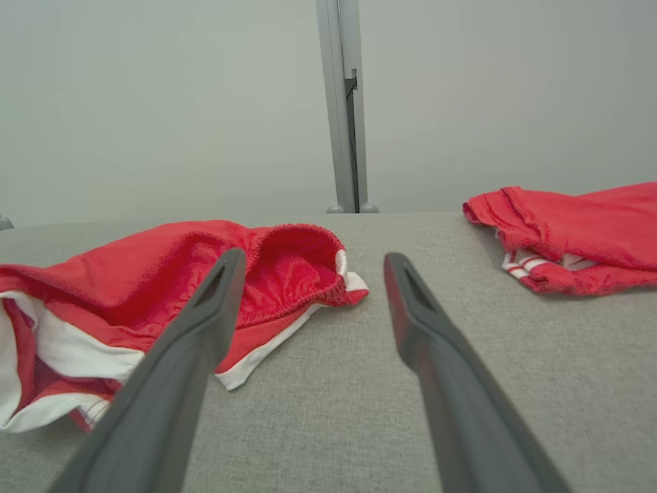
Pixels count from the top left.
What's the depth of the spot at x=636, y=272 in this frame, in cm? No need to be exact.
Roughly 26cm.

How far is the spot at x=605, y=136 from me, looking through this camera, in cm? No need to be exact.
Roughly 59cm.

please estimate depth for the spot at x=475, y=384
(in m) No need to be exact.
Roughly 0.07m.

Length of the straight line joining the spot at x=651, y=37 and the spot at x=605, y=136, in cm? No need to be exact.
Roughly 15cm.

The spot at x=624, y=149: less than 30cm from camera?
No.

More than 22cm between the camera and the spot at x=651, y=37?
Yes.

